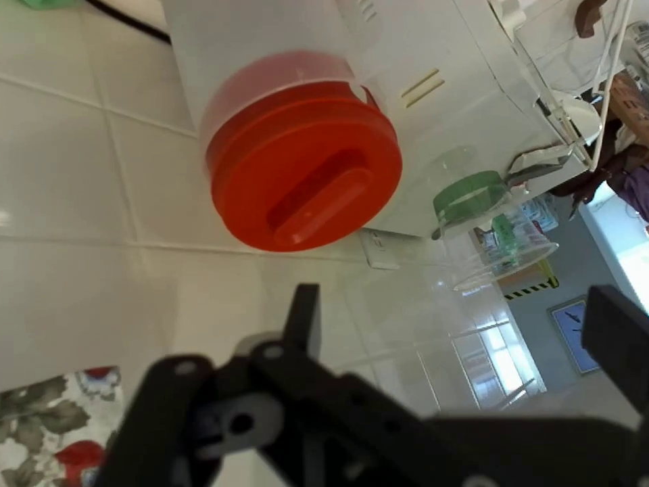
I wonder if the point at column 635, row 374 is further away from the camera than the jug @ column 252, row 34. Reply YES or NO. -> NO
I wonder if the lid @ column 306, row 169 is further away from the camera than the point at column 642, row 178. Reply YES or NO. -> NO
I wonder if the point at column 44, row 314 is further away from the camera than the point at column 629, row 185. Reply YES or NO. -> NO
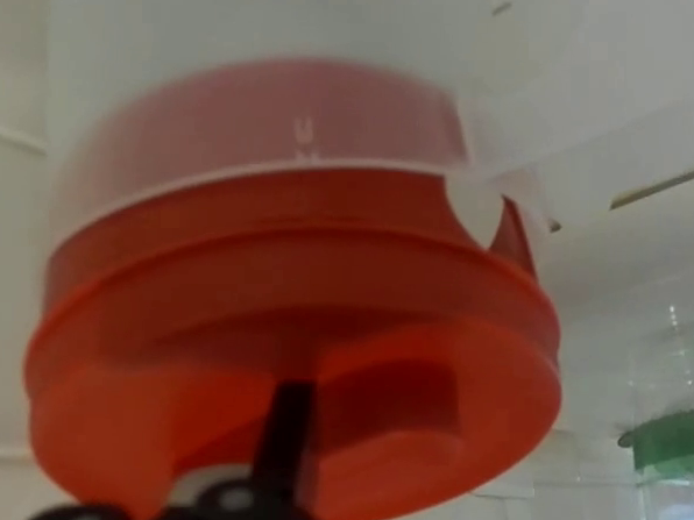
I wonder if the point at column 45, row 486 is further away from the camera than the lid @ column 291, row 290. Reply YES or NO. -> YES
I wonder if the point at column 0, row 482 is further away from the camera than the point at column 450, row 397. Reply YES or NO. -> YES
